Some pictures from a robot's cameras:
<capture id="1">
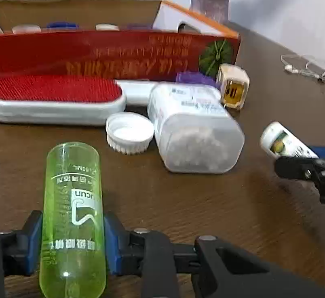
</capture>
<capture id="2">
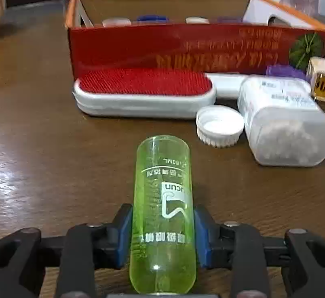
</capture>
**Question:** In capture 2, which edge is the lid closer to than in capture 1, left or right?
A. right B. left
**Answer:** A. right

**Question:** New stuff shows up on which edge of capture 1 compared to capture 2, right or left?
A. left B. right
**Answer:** B. right

